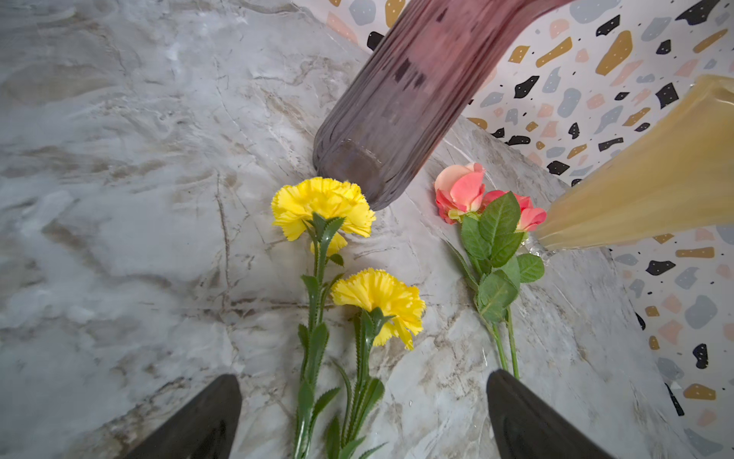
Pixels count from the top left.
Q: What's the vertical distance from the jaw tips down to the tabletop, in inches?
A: 4.1
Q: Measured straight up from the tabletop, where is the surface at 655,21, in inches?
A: 8.8
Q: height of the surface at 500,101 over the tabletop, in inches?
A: 1.4
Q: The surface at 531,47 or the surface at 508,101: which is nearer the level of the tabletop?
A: surface at 508,101
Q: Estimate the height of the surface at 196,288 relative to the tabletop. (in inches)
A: 0.0
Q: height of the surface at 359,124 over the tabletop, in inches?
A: 2.9
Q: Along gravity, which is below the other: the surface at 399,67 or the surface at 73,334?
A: surface at 73,334
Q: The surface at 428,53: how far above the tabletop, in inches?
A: 5.3
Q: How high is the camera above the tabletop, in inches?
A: 7.9
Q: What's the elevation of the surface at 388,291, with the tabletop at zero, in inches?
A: 2.1
